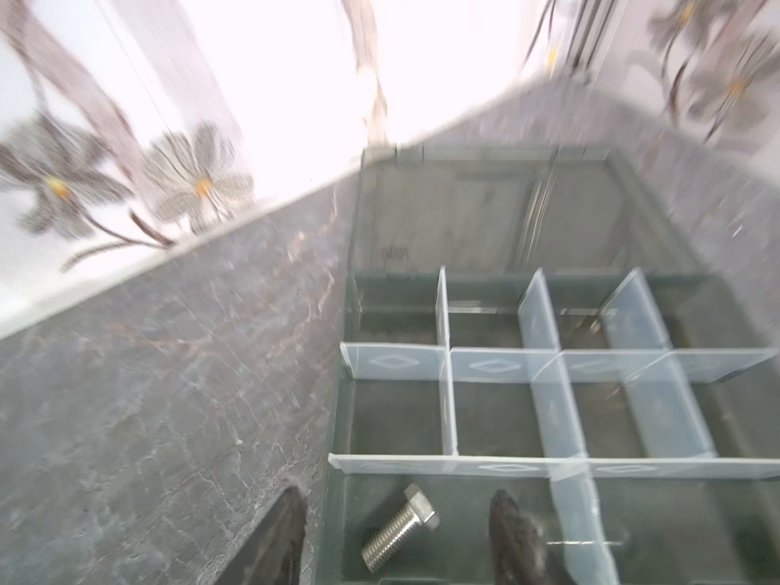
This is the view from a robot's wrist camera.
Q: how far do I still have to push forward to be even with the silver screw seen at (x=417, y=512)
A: 6.8 centimetres
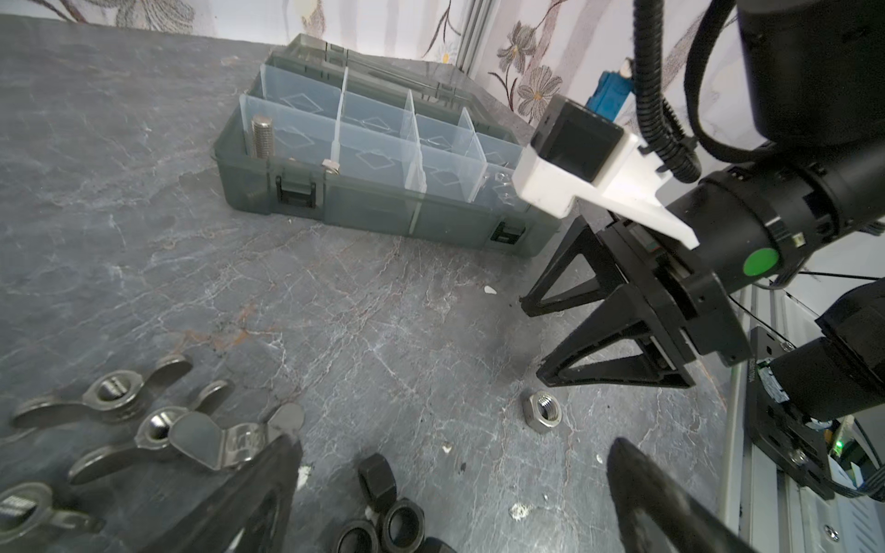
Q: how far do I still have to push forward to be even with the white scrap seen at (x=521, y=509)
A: 3.9 centimetres
